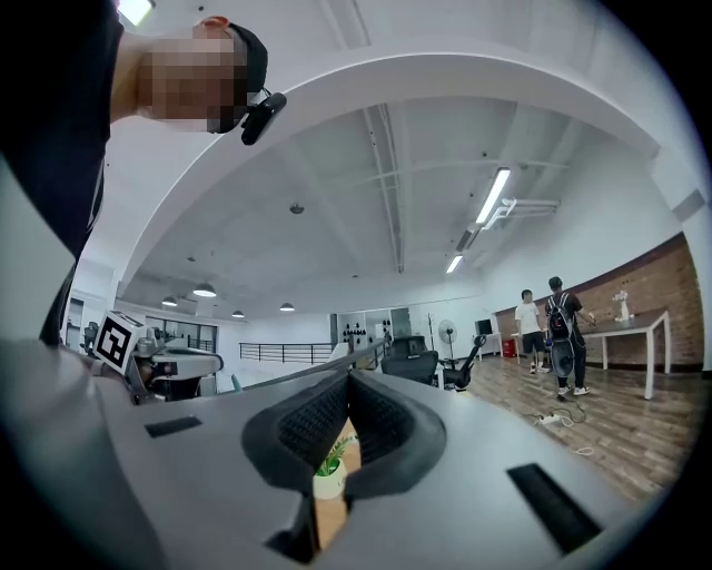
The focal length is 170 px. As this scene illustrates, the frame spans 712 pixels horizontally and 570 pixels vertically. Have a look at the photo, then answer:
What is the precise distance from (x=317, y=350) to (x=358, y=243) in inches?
149.64

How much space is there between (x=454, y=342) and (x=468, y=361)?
2979mm

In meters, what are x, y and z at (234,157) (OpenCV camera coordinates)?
(-0.719, -0.796, 0.738)

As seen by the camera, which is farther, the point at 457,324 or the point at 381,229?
the point at 457,324

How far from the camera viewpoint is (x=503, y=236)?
3172 mm

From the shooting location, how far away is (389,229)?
3504mm

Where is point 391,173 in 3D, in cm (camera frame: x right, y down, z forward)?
(52.2, -155.6, 197.8)

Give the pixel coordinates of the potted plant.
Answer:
(330, 461)

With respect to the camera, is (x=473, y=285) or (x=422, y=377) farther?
(x=473, y=285)

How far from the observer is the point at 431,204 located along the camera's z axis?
8.913 ft

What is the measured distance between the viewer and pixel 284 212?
9.186 ft

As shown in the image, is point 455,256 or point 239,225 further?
point 455,256

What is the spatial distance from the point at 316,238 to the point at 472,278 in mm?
4862

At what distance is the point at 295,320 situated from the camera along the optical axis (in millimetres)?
5779

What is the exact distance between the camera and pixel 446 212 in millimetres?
2885

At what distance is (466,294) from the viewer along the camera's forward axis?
4.703 meters

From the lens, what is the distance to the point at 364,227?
11.282ft

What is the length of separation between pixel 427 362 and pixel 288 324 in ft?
17.699
